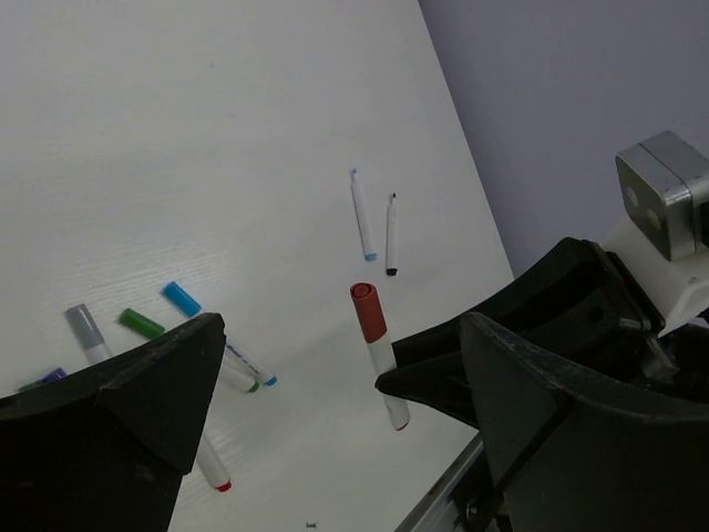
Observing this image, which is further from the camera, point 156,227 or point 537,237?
point 537,237

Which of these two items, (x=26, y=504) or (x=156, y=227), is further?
(x=156, y=227)

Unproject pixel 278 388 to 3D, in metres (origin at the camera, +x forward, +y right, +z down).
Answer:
(0.386, -0.070, 0.103)

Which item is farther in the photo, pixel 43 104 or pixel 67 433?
pixel 43 104

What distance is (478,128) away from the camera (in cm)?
76.5

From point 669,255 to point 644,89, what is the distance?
560mm

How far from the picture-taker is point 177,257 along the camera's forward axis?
1.146 ft

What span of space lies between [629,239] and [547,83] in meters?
0.573

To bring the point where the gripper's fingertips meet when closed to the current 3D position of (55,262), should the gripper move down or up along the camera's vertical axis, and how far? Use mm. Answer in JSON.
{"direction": "up", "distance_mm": 23}

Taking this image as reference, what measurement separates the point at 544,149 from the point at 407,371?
0.613 m

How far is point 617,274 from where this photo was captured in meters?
0.202

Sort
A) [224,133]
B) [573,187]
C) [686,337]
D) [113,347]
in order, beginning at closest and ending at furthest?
[686,337] → [113,347] → [224,133] → [573,187]

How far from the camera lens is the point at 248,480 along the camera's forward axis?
34.8 centimetres

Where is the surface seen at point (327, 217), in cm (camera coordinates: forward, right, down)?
(47.3, -3.3, -5.9)

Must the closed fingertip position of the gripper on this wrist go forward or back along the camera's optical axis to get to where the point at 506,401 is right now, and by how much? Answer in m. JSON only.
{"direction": "back", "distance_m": 0.046}

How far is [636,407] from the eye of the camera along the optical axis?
6.7 cm

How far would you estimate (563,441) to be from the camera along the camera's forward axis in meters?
0.076

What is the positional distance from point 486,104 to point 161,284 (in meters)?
0.631

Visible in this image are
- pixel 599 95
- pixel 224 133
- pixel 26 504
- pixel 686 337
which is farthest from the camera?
pixel 599 95

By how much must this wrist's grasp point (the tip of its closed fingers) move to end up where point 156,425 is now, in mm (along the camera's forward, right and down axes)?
(-50, -41, 19)

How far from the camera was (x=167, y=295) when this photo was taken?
33.5cm

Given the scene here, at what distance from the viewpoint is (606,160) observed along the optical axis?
656 millimetres

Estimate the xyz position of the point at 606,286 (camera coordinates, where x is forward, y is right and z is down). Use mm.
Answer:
(193, 112, 6)

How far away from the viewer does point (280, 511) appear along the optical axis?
0.361 meters

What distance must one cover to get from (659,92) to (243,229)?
59.7 cm

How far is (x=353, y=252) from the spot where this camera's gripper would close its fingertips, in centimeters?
34.3

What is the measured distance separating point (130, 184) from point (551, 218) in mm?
642
